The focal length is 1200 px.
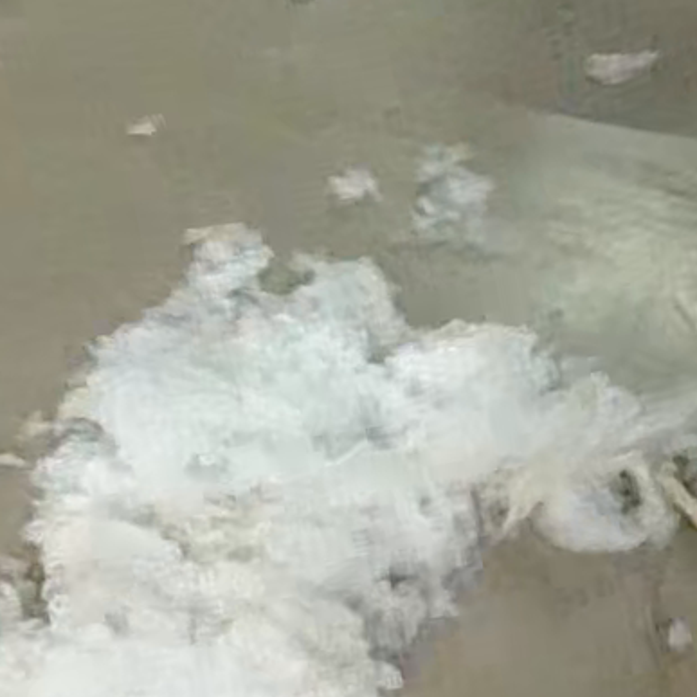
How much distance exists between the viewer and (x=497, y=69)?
8.274 feet

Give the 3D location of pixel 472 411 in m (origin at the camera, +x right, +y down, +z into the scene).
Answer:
(0.173, 0.089, 1.660)

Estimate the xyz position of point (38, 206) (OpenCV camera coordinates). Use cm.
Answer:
(-60.8, -27.6, 241.7)

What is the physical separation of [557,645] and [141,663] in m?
0.556

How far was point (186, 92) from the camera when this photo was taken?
2492mm

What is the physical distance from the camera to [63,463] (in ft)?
5.387

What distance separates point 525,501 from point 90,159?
4.184ft

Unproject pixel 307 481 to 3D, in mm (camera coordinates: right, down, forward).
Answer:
(-56, 184, 1636)

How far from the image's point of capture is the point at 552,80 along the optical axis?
2.504 metres

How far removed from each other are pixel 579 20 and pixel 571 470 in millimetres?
1220

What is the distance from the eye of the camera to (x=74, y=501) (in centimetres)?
156.8

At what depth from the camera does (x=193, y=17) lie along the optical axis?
247.6 cm

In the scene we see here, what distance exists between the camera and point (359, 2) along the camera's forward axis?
2486 mm

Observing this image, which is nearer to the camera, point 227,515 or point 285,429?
point 227,515

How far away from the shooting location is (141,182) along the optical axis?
8.111 feet

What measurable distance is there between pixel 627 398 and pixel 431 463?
0.295m

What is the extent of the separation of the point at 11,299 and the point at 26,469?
706mm

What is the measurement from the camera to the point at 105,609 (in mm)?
1395

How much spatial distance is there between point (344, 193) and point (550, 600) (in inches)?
32.79
